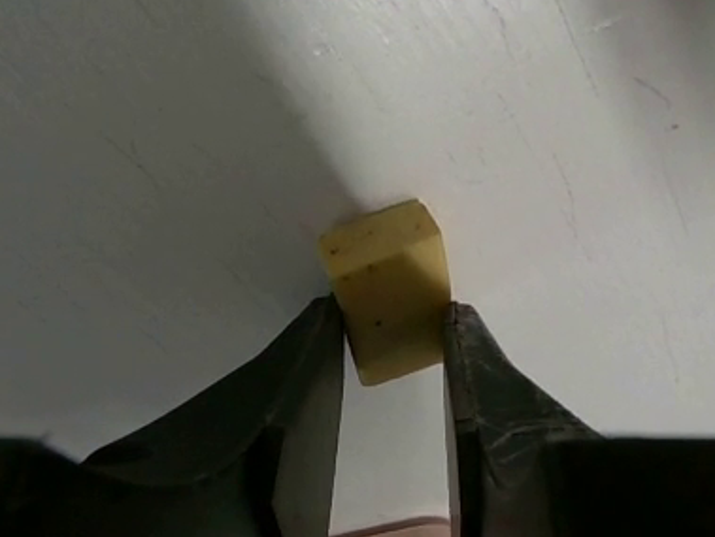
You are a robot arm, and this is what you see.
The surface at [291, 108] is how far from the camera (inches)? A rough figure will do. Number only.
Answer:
5
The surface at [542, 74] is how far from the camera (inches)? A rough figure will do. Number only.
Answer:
5
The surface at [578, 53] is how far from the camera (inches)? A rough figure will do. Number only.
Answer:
5
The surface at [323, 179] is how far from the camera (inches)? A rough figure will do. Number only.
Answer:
5
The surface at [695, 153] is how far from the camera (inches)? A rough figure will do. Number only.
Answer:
6
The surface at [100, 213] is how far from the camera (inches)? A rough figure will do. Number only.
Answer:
5
